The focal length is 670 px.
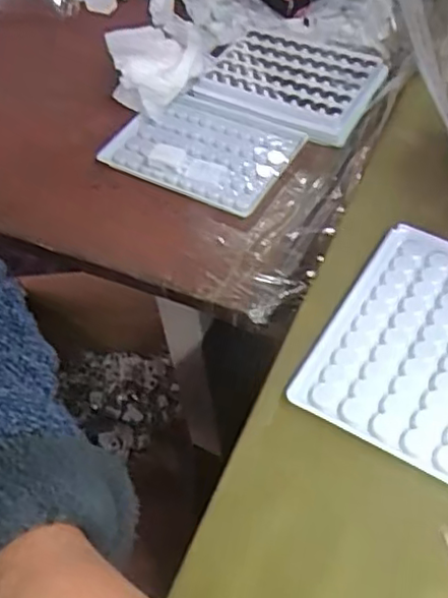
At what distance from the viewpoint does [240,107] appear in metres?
0.505

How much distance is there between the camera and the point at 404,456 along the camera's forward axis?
294mm

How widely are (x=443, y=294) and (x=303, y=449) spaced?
0.374 feet

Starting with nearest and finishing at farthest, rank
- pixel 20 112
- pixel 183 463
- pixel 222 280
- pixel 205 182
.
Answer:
pixel 222 280 → pixel 205 182 → pixel 20 112 → pixel 183 463

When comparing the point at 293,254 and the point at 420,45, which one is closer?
the point at 420,45

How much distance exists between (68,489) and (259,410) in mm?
99

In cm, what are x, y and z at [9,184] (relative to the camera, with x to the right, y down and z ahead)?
(-15.6, -8.4, 50.2)

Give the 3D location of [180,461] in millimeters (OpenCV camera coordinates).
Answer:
(-63, 238, 992)

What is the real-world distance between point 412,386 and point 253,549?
0.106m

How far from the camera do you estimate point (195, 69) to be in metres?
0.508

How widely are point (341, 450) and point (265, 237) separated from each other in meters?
0.178

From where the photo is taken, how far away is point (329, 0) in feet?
1.839

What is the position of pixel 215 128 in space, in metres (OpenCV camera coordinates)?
(-0.005, -0.128, 0.503)

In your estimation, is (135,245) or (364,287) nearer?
(364,287)

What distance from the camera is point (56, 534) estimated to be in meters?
0.247

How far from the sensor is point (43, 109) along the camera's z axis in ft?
1.790

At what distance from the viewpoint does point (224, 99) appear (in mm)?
512

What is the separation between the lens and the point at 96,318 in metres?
1.081

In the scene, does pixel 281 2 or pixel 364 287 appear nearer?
pixel 364 287

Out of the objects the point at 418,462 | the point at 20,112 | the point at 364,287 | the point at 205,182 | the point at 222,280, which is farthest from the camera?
the point at 20,112

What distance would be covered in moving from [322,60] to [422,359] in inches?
11.49

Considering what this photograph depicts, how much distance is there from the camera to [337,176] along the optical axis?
461 mm

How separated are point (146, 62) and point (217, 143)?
80 mm
